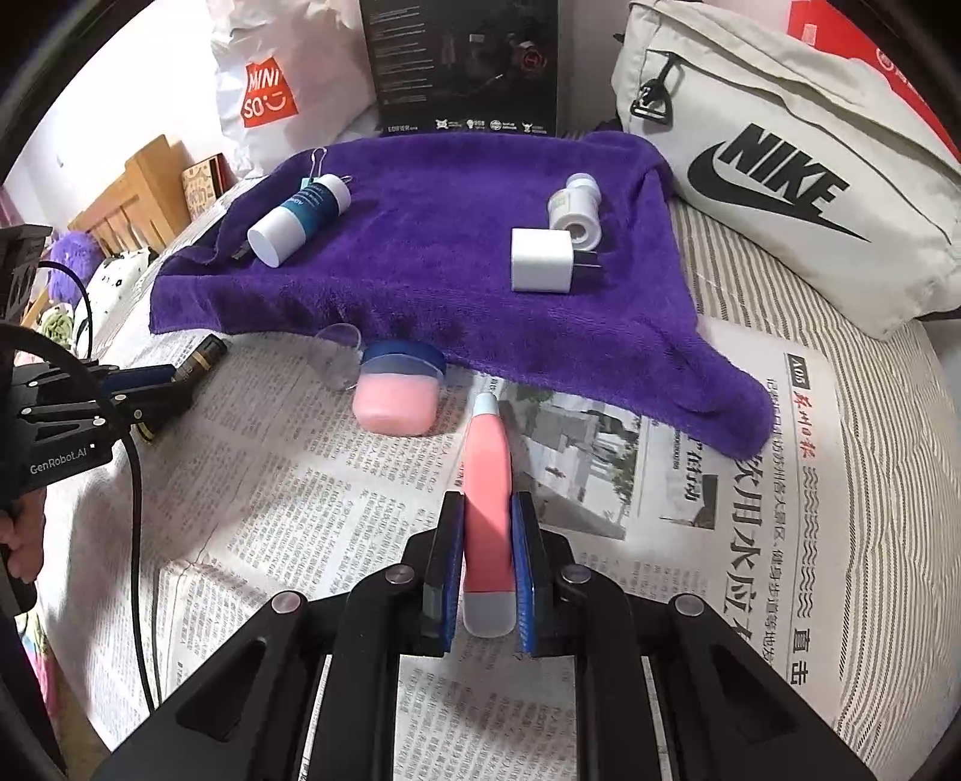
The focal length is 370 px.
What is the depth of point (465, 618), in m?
0.099
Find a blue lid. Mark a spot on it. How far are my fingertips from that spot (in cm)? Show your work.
Where the fingertips would meet: pixel (491, 510), depth ~ 12.9 cm
Blue lid: pixel (421, 351), depth ~ 14.5 cm
Forward = object depth - fingertip depth = 14.5 - 12.9 = 1.6 cm
Right of the fingertips ~ -2.7 cm
Down from the fingertips ~ -5.9 cm
Straight-line distance = sqrt(forward**2 + right**2 + down**2) = sqrt(1.6**2 + (-2.7)**2 + (-5.9)**2) = 6.7 cm
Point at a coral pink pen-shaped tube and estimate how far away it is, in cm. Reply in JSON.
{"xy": [488, 568], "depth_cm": 10.5}
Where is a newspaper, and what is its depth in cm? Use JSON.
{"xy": [268, 492], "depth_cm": 13.3}
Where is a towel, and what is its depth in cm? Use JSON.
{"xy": [415, 261], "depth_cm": 19.8}
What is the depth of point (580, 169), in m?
0.231
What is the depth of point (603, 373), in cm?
13.4
